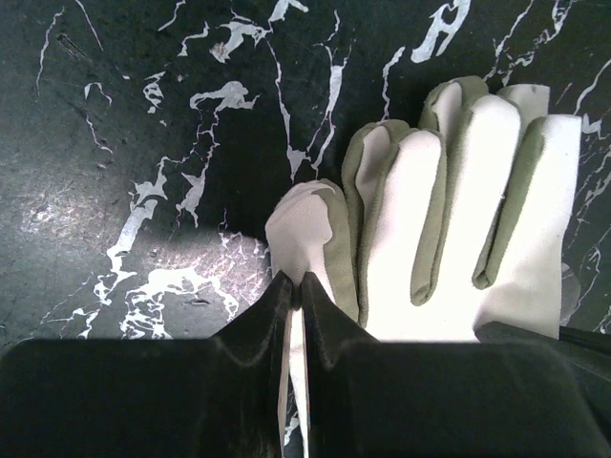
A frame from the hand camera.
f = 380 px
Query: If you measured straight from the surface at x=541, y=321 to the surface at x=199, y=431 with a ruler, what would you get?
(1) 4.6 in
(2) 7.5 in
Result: 2
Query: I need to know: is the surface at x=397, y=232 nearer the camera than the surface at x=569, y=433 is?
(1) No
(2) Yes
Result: 1
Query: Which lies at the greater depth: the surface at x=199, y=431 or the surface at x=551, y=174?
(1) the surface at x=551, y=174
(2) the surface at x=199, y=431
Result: 1
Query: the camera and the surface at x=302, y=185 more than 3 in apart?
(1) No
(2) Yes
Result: 2
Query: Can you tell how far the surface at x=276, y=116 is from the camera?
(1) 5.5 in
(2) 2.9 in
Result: 1
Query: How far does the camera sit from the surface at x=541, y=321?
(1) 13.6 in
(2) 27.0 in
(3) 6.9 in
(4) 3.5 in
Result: 3
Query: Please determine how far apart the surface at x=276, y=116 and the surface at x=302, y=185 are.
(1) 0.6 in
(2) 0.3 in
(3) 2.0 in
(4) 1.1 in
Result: 4
